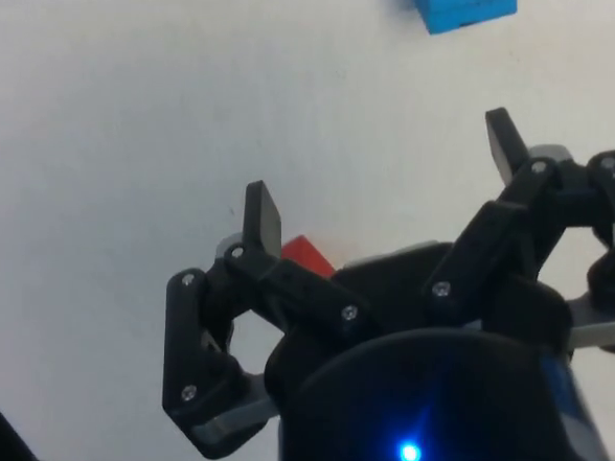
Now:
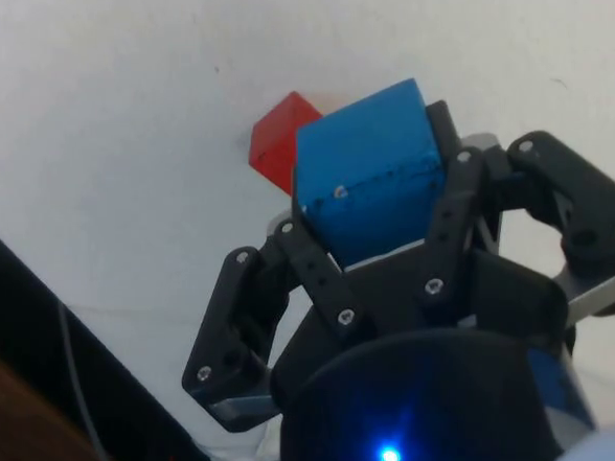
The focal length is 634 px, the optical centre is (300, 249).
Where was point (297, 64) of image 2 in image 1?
[309, 212]
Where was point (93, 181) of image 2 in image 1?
[76, 304]
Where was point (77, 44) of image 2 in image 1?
[94, 176]
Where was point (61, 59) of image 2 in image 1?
[72, 188]
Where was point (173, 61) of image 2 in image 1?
[188, 199]
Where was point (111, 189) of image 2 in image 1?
[94, 313]
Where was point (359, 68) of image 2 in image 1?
[366, 220]
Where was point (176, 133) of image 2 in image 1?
[176, 264]
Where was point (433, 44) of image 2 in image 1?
[436, 206]
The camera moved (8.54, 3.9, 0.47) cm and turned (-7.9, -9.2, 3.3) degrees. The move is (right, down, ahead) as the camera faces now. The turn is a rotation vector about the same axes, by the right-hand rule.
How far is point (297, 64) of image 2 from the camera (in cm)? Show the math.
Match in image 1: (309, 212)
Lens distortion: small
With the camera's turn undone = (309, 212) rotated by (7.9, 9.2, -3.3) degrees = (408, 118)
Parallax in x = 408 − 297 = 111 px
Pixels from centre = 408 − 300 = 108 px
Depth = (focal length × move right − pixels from centre × move ahead) ÷ parallax = (634 × 8.54 − 108 × 0.47) ÷ 111 = (5414.36 − 50.76) ÷ 111 = 5363.6 ÷ 111 = 48.3 cm
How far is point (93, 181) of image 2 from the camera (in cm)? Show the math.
Match in image 1: (76, 304)
Lens distortion: small
With the camera's turn undone = (76, 304) rotated by (7.9, 9.2, -3.3) degrees = (187, 225)
Parallax in x = 187 − 93 = 94 px
Pixels from centre = 187 − 300 = -113 px
Depth = (focal length × move right − pixels from centre × move ahead) ÷ parallax = (634 × 8.54 − (-113) × 0.47) ÷ 94 = (5414.36 − (-53.11)) ÷ 94 = 5467.47 ÷ 94 = 58.2 cm
